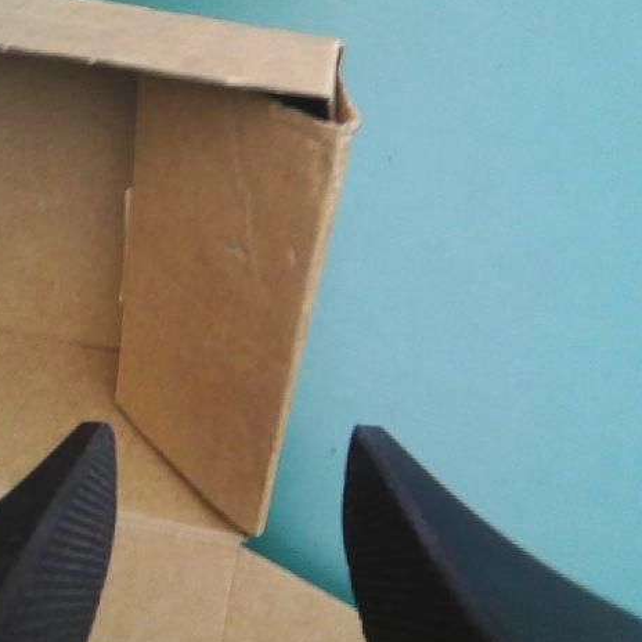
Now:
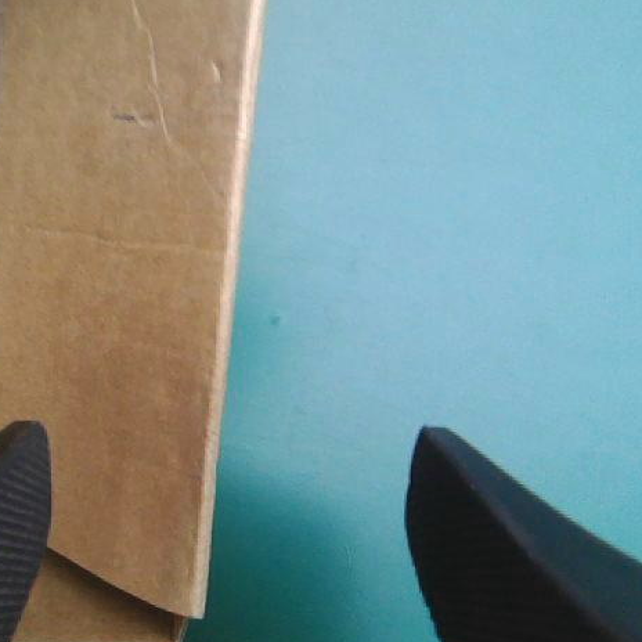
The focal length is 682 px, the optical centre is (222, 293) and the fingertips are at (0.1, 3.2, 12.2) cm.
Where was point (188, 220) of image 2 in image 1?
[266, 335]
